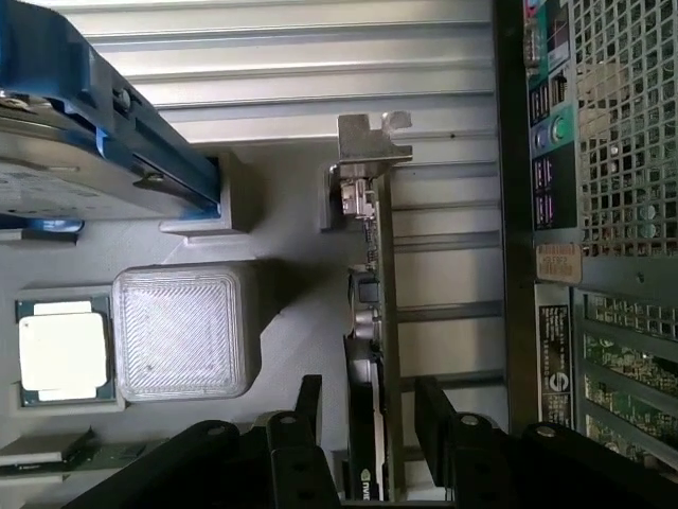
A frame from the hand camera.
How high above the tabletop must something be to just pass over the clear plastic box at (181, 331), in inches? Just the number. 5.6
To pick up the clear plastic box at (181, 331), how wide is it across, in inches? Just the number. 1.2
